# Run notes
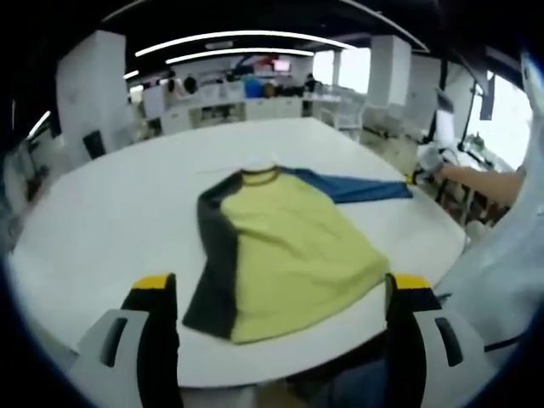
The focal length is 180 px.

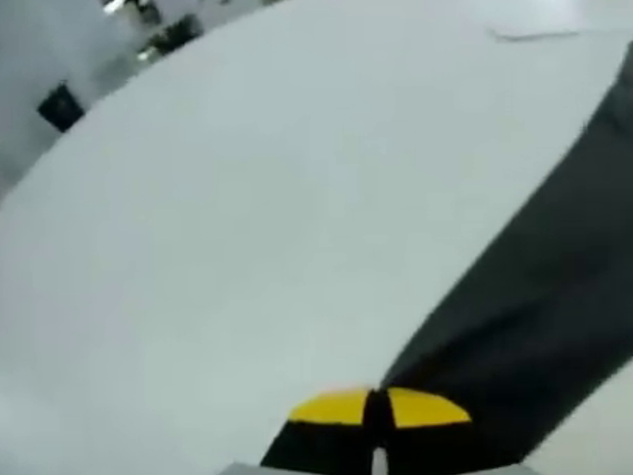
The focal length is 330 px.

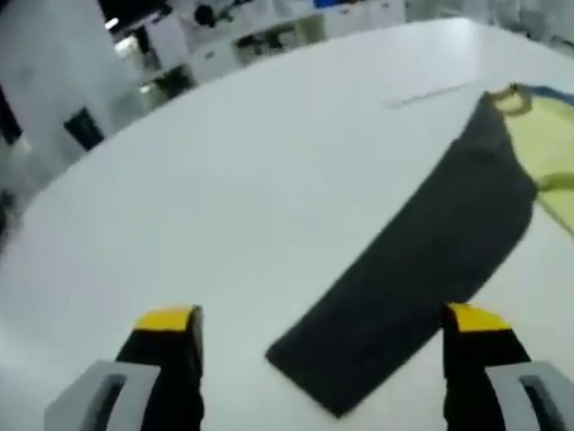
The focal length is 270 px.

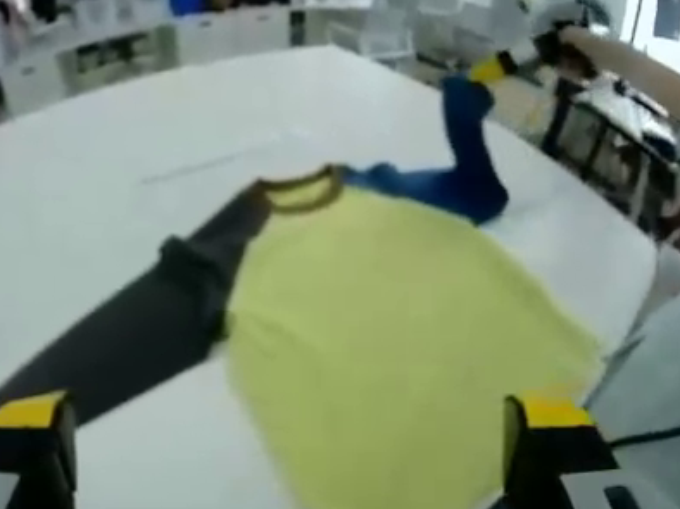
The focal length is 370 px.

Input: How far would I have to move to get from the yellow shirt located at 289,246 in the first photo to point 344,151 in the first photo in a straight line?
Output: 22 inches
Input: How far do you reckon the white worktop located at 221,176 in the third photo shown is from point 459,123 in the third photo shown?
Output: Estimated: 15 inches.
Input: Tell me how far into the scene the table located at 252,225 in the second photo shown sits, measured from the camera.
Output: The depth is 9 inches.
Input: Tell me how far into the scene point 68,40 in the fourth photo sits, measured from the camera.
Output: Roughly 60 inches.
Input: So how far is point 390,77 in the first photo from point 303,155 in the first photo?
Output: Roughly 155 inches in a straight line.
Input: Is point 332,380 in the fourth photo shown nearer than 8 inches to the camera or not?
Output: nope
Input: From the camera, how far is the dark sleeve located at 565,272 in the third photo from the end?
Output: It's about 5 inches away.
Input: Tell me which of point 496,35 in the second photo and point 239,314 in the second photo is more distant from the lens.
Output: That would be point 496,35 in the second photo.
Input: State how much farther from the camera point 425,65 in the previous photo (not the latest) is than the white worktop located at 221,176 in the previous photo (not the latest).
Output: Roughly 3 inches farther from the camera.
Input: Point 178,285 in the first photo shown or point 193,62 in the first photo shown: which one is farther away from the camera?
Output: Point 193,62 in the first photo shown is more distant.
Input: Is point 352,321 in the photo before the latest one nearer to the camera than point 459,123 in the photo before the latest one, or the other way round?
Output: I'd say point 352,321 in the photo before the latest one.
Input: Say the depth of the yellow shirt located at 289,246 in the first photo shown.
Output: Its depth is about 13 inches.
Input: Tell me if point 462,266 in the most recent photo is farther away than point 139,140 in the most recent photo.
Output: nope
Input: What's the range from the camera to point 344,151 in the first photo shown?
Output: 28 inches or so.
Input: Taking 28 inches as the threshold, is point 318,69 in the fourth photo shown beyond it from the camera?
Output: yep
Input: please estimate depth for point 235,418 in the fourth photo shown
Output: Somewhere near 11 inches.
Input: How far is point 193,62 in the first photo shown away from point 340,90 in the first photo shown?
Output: ~217 inches
